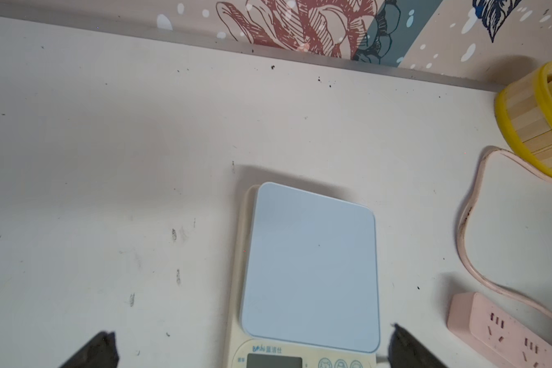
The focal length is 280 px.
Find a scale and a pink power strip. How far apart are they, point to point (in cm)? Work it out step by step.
Scale: pixel (302, 341), depth ≈ 22.9 cm
Pink power strip: pixel (499, 338), depth ≈ 27.7 cm
Offset across the image ≈ 20.9 cm
Depth offset = 27.7 − 22.9 = 4.8 cm
Distance = √(offset across the image² + depth offset²) = √(20.9² + 4.8²) = 21.4 cm
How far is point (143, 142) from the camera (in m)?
0.280
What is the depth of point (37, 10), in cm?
32.0
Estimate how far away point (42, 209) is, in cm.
23.6
